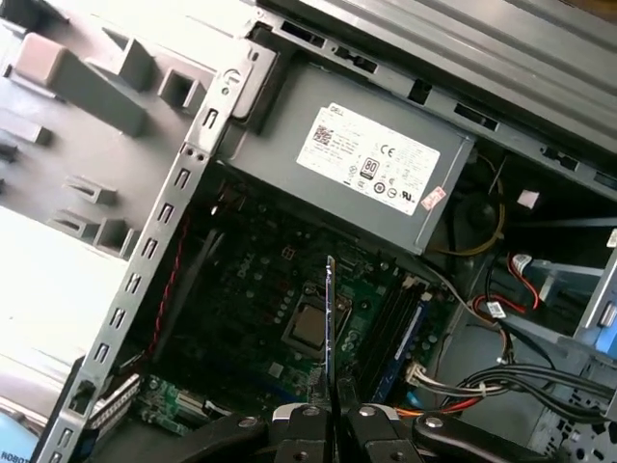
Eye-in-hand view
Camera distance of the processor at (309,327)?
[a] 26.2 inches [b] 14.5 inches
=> b
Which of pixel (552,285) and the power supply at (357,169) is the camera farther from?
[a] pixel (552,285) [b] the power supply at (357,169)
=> a
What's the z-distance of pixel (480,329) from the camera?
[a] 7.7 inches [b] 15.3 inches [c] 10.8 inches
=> b
